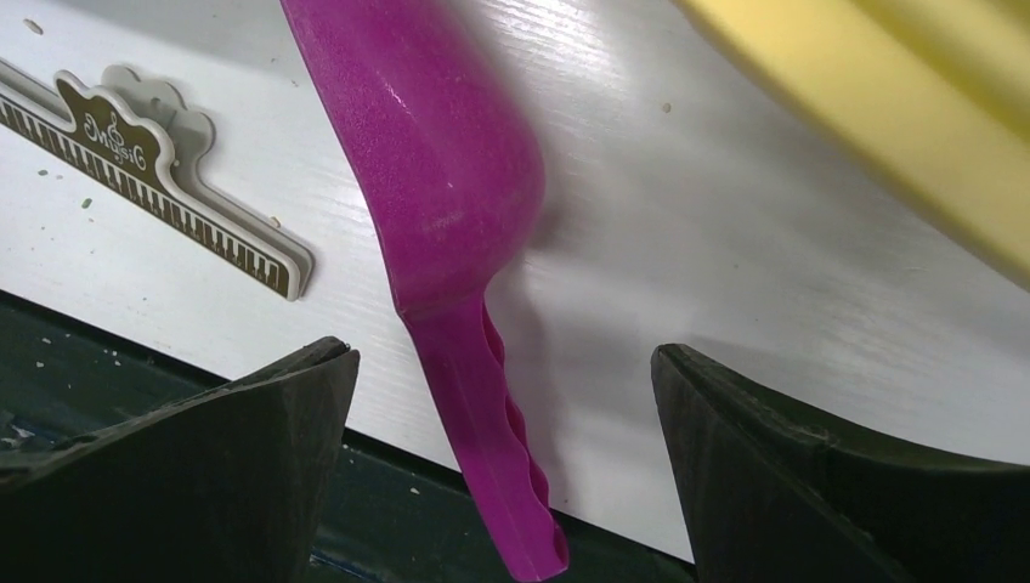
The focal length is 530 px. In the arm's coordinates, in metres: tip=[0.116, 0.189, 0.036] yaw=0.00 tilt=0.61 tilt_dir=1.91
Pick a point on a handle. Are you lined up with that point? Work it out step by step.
Handle: pixel (456, 337)
Spot straight below the gripper: (507, 345)
Gap right in the picture ~ -0.011 m
Gap up in the picture ~ 0.007 m
Picture right, in the arm's axes = (cos(yaw), sin(yaw)) = (cos(0.00), sin(0.00)) = (1.000, 0.000)
Picture up, in the arm's axes = (-sin(yaw), cos(yaw)) = (0.000, 1.000)
Move = gap right * picture right + gap up * picture up = -0.011 * (1.000, 0.000) + 0.007 * (0.000, 1.000) = (-0.011, 0.007) m
New position = tip + move = (0.116, 0.189) + (-0.011, 0.007) = (0.105, 0.196) m
Distance to move = sqrt((-0.011)**2 + 0.007**2) = 0.013 m
Lined up (within 0.02 m)? 0.013 < 0.02, so yes
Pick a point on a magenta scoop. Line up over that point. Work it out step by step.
Magenta scoop: pixel (434, 134)
Spot straight below the gripper: (507, 345)
Gap right in the picture ~ -0.009 m
Gap up in the picture ~ 0.060 m
Picture right, in the arm's axes = (cos(yaw), sin(yaw)) = (cos(0.00), sin(0.00)) = (1.000, 0.000)
Picture up, in the arm's axes = (-sin(yaw), cos(yaw)) = (0.000, 1.000)
Move = gap right * picture right + gap up * picture up = -0.009 * (1.000, 0.000) + 0.060 * (0.000, 1.000) = (-0.009, 0.060) m
New position = tip + move = (0.116, 0.189) + (-0.009, 0.060) = (0.107, 0.249) m
Distance to move = sqrt((-0.009)**2 + 0.060**2) = 0.061 m
Lined up before moving (within 0.02 m)? 0.061 >= 0.02, so no
